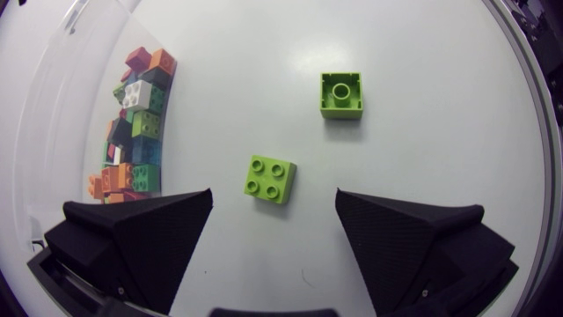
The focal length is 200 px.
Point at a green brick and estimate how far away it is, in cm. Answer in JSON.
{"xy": [268, 183], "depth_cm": 14.6}
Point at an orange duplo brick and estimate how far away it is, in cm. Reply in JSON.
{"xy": [126, 166], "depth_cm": 16.4}
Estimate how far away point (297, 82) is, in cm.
17.6
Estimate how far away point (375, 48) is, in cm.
15.6
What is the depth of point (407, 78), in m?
0.140
